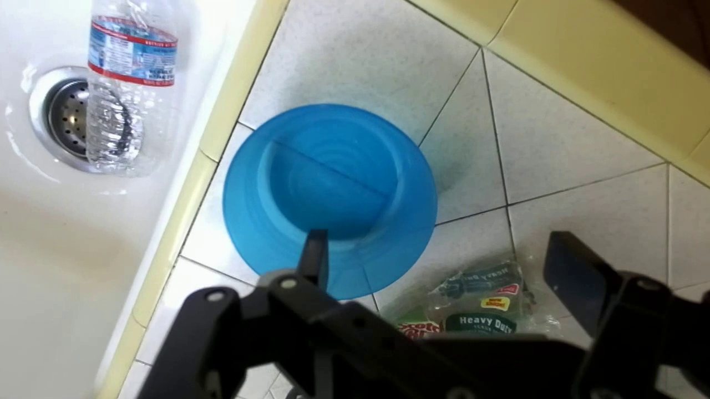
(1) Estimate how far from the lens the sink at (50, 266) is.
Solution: ~0.463 m
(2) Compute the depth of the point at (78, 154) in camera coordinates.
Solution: ~0.436 m
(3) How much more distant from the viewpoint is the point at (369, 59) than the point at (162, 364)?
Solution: ~0.152 m
